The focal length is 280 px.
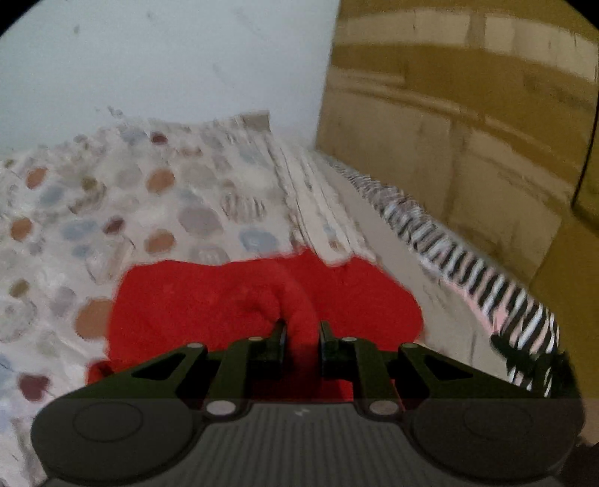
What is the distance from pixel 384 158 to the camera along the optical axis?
41.60 inches

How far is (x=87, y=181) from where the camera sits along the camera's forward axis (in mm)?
418

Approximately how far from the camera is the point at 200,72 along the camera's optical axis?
3.514ft

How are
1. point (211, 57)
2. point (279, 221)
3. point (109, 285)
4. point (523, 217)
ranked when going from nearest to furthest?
point (109, 285), point (279, 221), point (523, 217), point (211, 57)

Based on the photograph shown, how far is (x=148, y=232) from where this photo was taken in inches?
14.65

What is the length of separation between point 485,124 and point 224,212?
764 millimetres

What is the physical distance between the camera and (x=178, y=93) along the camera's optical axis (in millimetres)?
1090

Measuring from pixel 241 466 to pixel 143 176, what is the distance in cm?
55.1

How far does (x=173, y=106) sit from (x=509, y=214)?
4.819 ft

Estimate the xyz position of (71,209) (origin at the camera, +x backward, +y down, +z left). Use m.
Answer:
(-0.374, -0.093, 0.427)

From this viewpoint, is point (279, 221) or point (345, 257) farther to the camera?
point (279, 221)

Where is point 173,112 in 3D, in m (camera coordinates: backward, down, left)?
(-1.137, -0.735, 0.645)

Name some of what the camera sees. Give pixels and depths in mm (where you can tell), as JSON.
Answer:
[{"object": "red knit garment", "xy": [210, 299]}, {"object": "zebra-striped cloth", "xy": [467, 270], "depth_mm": 494}, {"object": "patterned bedspread", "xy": [112, 209], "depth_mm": 400}]

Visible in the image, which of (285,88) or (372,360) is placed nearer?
(372,360)

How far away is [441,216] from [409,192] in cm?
17.3

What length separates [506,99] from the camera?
1.726 ft

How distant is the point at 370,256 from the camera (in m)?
0.431

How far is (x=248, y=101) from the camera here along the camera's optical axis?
1.260 m
